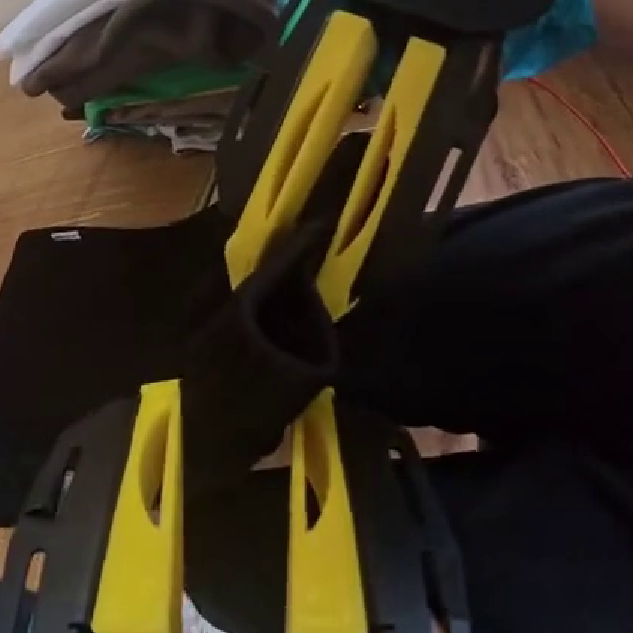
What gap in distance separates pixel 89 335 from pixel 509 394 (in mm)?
290

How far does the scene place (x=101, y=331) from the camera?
0.29 meters

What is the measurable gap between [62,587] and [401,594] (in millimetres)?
60

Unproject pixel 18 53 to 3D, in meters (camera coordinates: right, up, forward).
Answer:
(-0.250, 0.251, 0.280)

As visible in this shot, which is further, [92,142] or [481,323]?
[92,142]

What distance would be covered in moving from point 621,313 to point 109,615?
0.26 meters

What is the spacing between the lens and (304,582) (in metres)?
0.06

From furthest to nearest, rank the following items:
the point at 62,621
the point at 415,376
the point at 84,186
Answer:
the point at 84,186 > the point at 415,376 > the point at 62,621

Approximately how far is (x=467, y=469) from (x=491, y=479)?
20 millimetres

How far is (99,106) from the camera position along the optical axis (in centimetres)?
37.1

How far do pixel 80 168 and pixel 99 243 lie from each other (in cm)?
21.0

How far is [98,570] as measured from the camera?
0.190 ft

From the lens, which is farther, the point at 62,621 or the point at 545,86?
the point at 545,86

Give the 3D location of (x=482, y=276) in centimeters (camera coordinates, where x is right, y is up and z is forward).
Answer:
(9.6, 2.5, 23.9)

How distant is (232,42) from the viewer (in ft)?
0.87

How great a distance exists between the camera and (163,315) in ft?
0.93

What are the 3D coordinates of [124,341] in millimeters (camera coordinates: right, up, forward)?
(-134, -16, 277)

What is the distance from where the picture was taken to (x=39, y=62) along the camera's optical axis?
287 millimetres

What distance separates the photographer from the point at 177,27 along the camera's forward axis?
25.7 centimetres

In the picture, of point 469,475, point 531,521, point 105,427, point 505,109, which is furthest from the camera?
point 505,109

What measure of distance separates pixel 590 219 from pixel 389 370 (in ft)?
0.52

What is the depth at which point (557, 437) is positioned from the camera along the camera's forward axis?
0.716 feet

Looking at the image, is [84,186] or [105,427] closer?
[105,427]
